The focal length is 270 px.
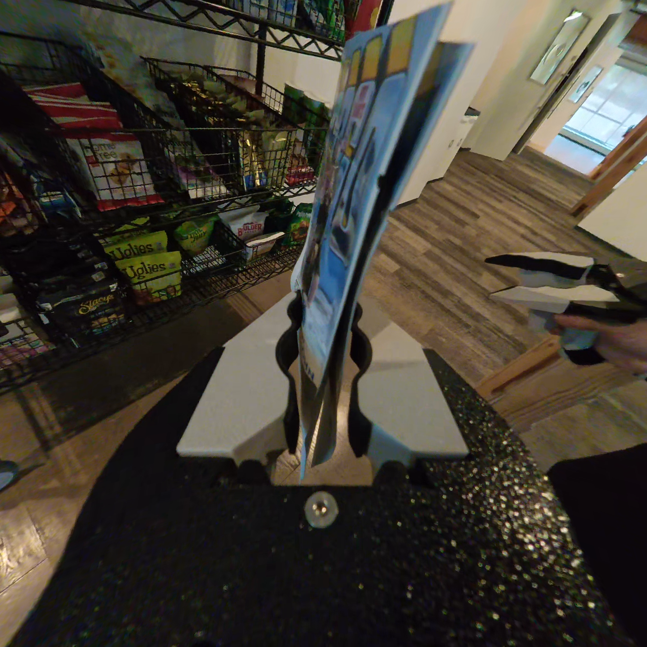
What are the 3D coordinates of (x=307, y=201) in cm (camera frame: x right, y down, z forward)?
(-8.9, -68.4, 151.6)

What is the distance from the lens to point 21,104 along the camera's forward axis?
44.9cm

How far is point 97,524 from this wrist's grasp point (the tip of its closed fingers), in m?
0.12

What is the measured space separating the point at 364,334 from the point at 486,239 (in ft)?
10.96

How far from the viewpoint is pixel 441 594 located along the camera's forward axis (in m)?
0.04

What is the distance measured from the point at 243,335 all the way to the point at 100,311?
0.69 meters

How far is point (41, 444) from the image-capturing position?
2.767 feet

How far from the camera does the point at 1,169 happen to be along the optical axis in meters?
0.41

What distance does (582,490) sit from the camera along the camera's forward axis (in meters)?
0.27

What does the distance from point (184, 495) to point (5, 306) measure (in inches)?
28.30

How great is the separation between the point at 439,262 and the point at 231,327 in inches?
70.37

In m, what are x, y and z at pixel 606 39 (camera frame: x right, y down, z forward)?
(5.150, -5.162, 4.936)

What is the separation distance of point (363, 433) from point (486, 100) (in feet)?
20.34

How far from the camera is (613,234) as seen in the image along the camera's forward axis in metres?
3.68

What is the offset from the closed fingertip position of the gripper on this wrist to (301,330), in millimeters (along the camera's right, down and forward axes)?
(-11, 18, -22)

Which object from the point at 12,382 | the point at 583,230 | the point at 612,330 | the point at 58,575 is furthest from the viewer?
the point at 583,230

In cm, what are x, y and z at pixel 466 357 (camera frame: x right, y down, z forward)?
(84.8, 20.3, 161.3)

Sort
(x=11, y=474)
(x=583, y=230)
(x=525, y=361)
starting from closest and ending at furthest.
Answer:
(x=11, y=474), (x=525, y=361), (x=583, y=230)

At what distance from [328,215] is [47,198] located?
0.56 m

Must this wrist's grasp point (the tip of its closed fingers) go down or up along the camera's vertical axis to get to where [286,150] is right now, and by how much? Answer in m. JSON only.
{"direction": "up", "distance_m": 0.420}

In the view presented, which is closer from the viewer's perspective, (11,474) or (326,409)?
(326,409)

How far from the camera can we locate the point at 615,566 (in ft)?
0.67

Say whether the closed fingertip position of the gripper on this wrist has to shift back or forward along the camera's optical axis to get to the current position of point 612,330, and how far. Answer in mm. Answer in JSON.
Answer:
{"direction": "forward", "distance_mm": 122}

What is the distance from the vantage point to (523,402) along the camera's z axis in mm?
979

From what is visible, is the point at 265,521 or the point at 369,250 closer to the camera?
the point at 265,521

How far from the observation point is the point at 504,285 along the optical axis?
2.30 meters
